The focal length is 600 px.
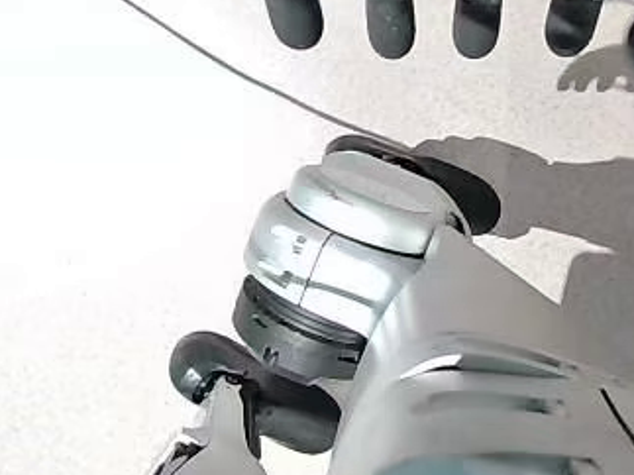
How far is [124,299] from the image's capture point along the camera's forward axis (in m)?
0.66

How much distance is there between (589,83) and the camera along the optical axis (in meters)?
0.61

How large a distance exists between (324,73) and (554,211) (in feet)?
0.95

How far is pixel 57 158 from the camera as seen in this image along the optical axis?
642 mm

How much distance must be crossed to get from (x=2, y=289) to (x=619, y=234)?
2.117ft

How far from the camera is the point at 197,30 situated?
0.60 metres

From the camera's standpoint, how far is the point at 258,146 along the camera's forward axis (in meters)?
0.61

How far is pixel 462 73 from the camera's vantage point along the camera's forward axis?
623mm

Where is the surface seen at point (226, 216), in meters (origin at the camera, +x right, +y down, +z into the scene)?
(-0.086, -0.021, 0.625)

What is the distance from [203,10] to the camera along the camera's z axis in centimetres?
59.3

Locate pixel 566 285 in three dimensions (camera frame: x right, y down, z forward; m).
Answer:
(0.280, 0.055, 0.644)

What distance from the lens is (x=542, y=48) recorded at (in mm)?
610

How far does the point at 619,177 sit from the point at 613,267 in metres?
0.10

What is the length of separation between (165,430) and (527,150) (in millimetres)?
484

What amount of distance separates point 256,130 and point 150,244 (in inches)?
6.17

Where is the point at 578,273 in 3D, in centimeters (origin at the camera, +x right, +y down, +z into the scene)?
(29.3, 4.1, 63.9)

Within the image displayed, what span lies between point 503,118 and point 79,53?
16.68 inches

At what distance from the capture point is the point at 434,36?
61.5 centimetres
